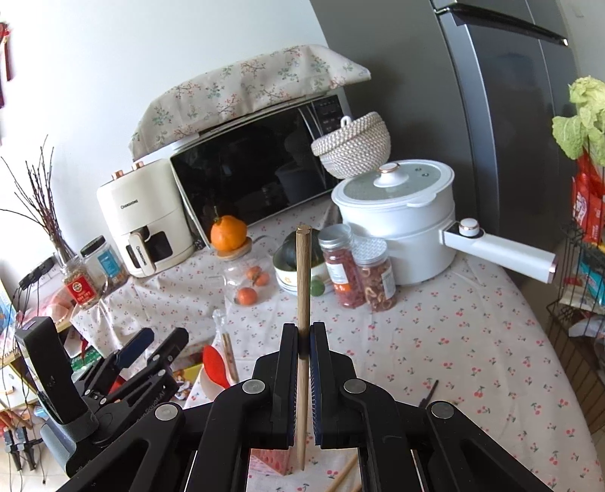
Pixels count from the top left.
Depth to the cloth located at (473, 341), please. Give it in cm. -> 34.9 cm
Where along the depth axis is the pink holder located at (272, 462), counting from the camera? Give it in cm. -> 25.8 cm
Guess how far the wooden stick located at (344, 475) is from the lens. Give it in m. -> 0.251 m
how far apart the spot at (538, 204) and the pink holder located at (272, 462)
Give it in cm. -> 91.5 cm
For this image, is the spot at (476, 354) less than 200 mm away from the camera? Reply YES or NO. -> NO
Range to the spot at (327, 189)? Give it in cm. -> 73.5 cm
